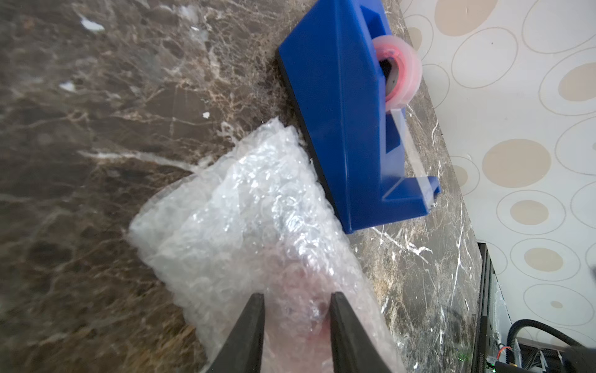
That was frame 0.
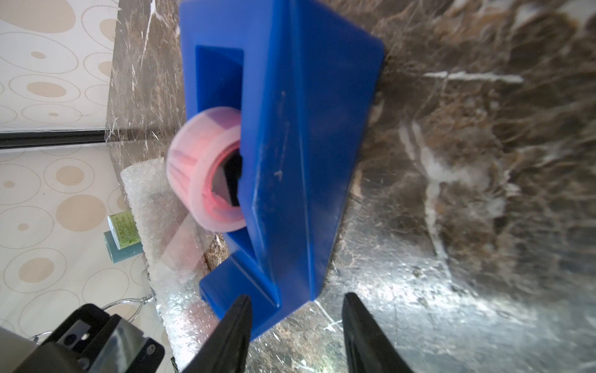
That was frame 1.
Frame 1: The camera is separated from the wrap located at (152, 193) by 10 in.
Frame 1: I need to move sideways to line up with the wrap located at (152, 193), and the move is 7 in left.
